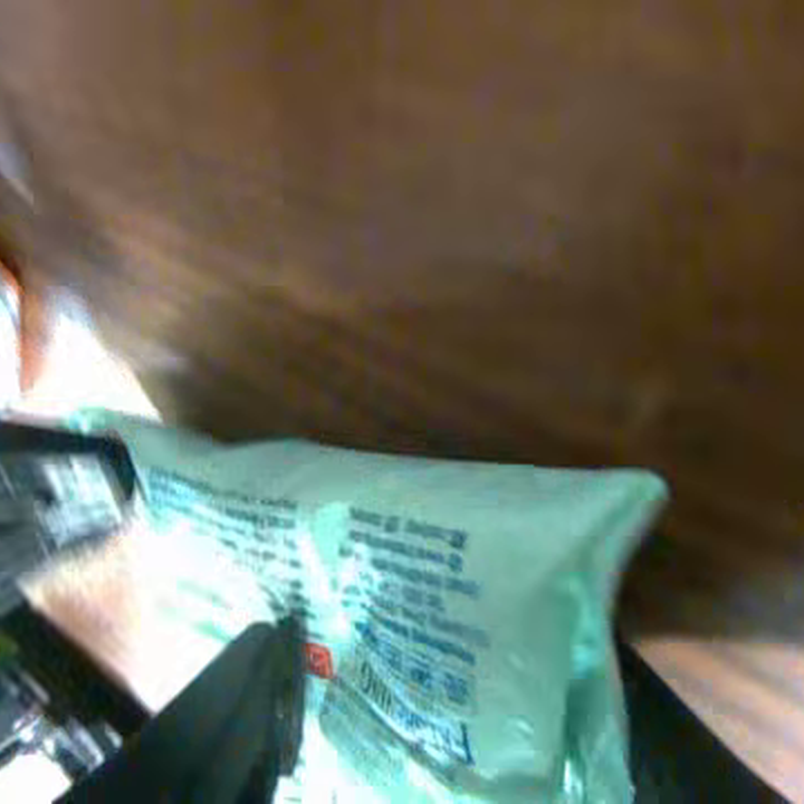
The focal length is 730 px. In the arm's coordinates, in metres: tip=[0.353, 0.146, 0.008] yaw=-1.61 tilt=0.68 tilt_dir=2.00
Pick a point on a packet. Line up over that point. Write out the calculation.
Packet: at (427, 592)
Where the gripper would land: (418, 665)
Offset right in the image: about 0.001 m
Offset up in the image: about 0.017 m
Image right, in the arm's axes = (cos(yaw), sin(yaw)) = (cos(-1.61), sin(-1.61)) = (-0.039, -0.999)
Image up, in the arm's axes = (-sin(yaw), cos(yaw)) = (0.999, -0.039)
Move = offset right * image right + offset up * image up = 0.001 * (-0.039, -0.999) + 0.017 * (0.999, -0.039) = (0.017, -0.002) m
Target = tip + move = (0.353, 0.146) + (0.017, -0.002) = (0.370, 0.144) m
Length of the move = sqrt(0.017^2 + (-0.002)^2) = 0.017 m
Lined up before the move (within 0.02 m)? 0.017 < 0.02, so yes
